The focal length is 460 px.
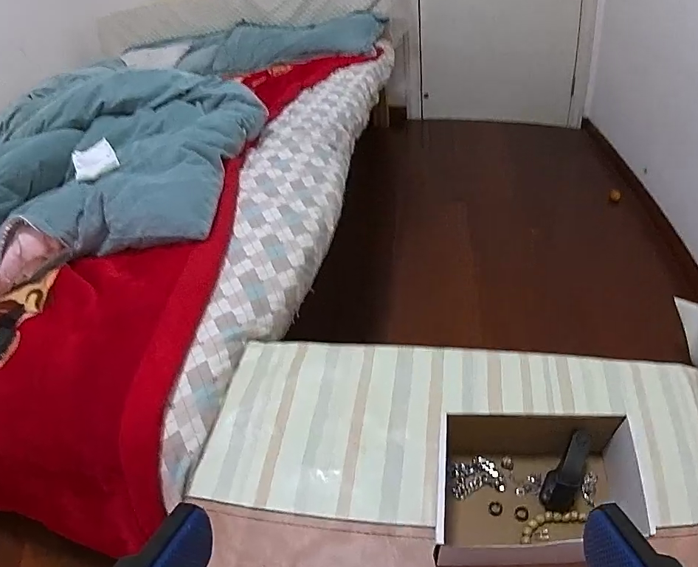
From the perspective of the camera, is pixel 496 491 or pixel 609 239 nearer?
pixel 496 491

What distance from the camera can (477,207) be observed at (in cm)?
157.8

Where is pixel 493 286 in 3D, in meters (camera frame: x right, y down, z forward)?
(0.411, 0.001, 1.255)

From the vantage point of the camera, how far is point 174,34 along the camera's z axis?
1.97 metres

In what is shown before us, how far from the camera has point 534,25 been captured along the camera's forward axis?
73.20 inches

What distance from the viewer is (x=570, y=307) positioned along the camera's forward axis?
1.16 metres

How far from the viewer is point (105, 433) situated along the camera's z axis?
42.3 cm

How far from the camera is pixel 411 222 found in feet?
5.05

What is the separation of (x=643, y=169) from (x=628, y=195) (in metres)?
0.14

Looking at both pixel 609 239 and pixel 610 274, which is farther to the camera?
pixel 609 239

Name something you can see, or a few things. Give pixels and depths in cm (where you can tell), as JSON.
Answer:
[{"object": "beaded bracelet", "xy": [539, 523]}, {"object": "open white cardboard box", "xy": [642, 487], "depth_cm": 29.0}, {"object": "striped cloth", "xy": [333, 434], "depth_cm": 44.8}, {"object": "bed", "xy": [45, 360], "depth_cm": 50.5}]

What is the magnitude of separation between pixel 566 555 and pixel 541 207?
146.9cm

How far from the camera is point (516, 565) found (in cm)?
31.6

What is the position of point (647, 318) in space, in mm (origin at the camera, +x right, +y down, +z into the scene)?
(858, 64, 1105)

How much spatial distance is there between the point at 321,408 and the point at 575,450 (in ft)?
0.87

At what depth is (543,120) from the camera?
220.3 cm

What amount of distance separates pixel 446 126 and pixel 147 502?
2201 millimetres

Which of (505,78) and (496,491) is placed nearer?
(496,491)
